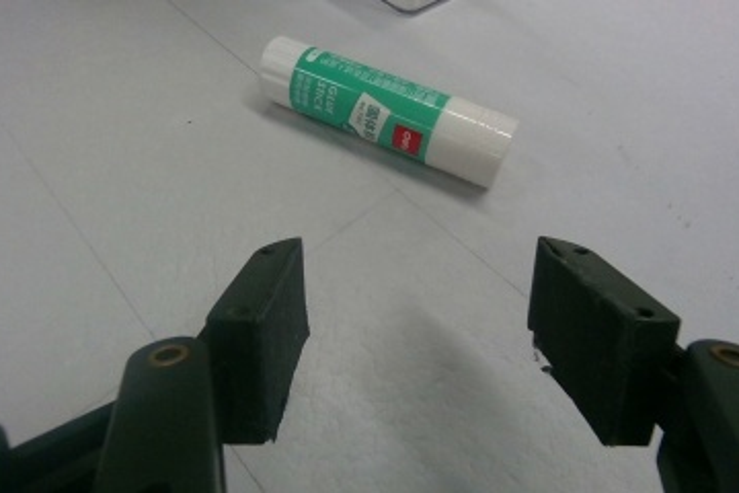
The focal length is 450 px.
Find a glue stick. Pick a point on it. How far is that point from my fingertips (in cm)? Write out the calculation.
Where the fingertips would meet: at (414, 271), depth ≈ 11.2 cm
Glue stick: at (425, 124), depth ≈ 15.2 cm
Forward = object depth - fingertip depth = 15.2 - 11.2 = 4.0 cm
Right of the fingertips ≈ 0.7 cm
Down from the fingertips ≈ -4.8 cm
Total distance = √(forward² + right² + down²) = √(4.0² + 0.7² + (-4.8)²) = 6.3 cm
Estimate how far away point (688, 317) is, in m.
0.144
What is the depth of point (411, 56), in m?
0.209
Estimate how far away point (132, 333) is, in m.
0.128
